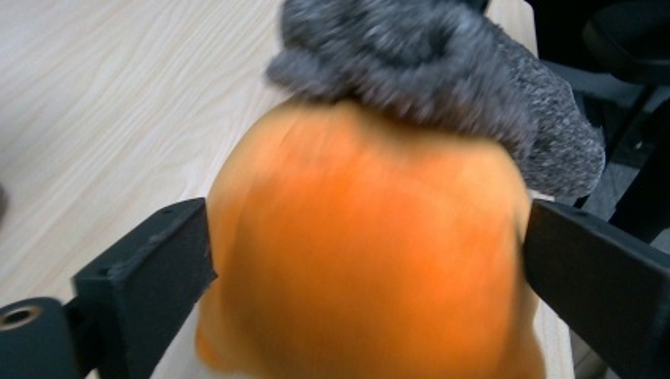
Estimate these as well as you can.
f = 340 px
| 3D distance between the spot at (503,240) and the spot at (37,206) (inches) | 10.1 |
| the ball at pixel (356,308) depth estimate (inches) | 3.3 |
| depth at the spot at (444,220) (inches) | 3.4 |
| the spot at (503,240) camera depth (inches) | 3.6 |
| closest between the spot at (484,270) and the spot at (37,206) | spot at (484,270) |
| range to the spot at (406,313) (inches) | 3.2 |
